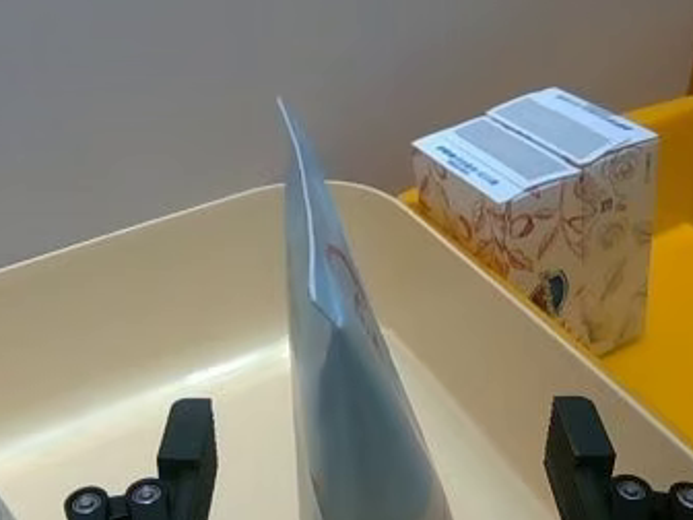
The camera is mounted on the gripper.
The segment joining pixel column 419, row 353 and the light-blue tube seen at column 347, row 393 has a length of 216 mm.
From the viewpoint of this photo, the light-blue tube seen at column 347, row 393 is 131 mm away.
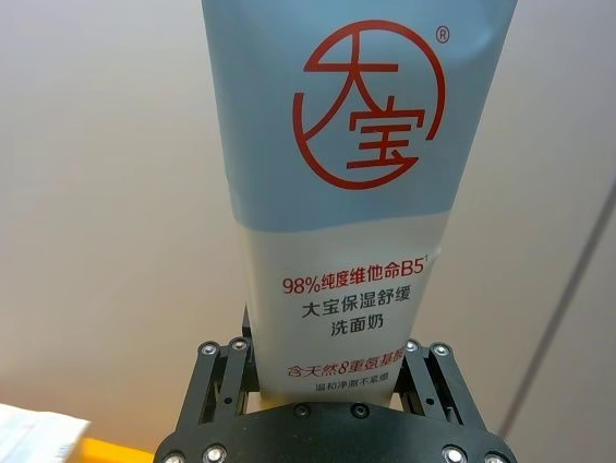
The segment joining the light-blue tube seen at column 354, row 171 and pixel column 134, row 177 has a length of 261 mm.
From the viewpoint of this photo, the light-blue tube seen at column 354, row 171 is 99 mm away.
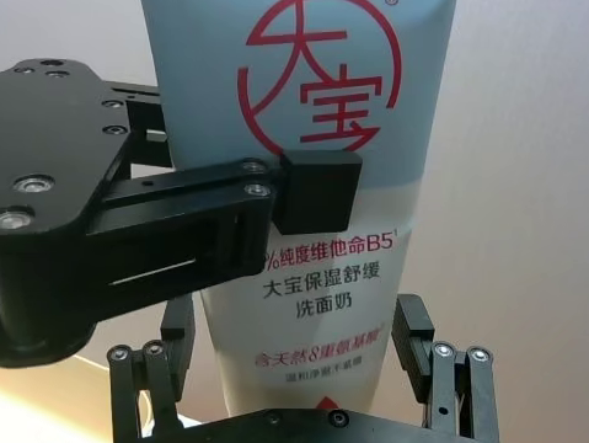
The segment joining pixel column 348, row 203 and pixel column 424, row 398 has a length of 62 mm.
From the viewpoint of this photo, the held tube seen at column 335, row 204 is 103 mm away.
